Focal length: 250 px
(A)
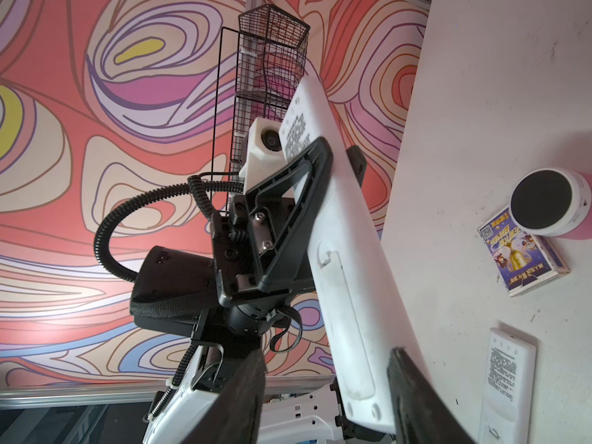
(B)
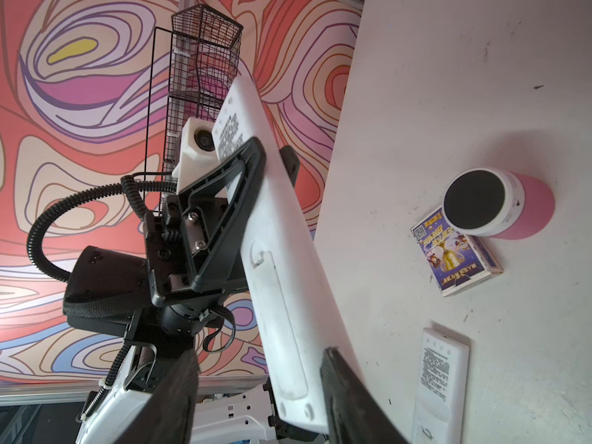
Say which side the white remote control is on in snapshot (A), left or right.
right
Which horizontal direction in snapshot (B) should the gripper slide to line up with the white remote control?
right
